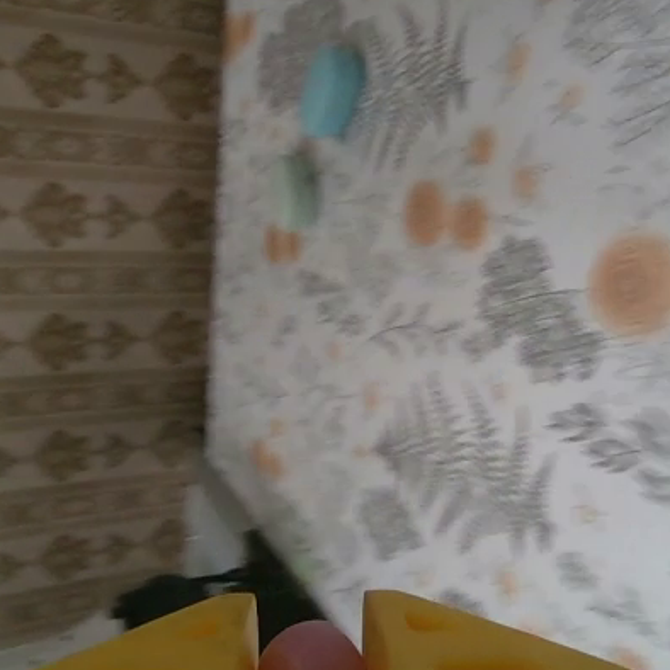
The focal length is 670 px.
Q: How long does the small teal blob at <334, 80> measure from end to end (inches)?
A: 2.2 inches
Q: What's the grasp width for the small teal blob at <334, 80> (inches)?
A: 1.5 inches
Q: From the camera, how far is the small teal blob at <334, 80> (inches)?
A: 16.7 inches
